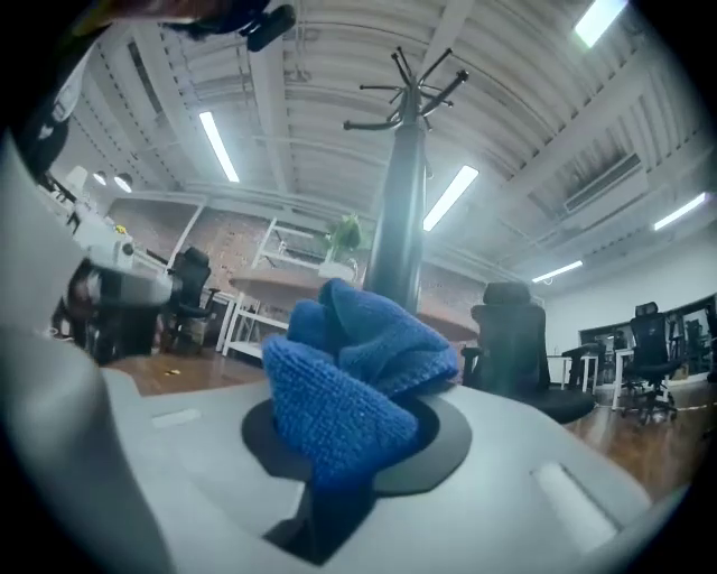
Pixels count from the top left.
Q: Estimate the distance that separates the spot at <371, 190> and the spot at <485, 281>. Measure in feet. Answer in JSON.
A: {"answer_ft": 10.7}
Q: Could you estimate how far the spot at <493, 224> is from the camera? Measure in feet. Answer in JSON.
A: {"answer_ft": 8.4}
Q: How far is the spot at <333, 202> from me, looking through this camera? Measure in feet. Answer in JSON.
A: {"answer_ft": 10.1}
Q: The spot at <224, 331> closer than the spot at <371, 190>? Answer in JSON.
A: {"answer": true}
Q: What's the camera's distance to the spot at <216, 214>? Measure in feet. Answer in JSON.
A: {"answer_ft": 8.8}
Q: Where along the depth axis is the spot at <485, 281>, counting from the camera? Measure in feet. Answer in JSON.
A: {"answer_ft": 11.4}
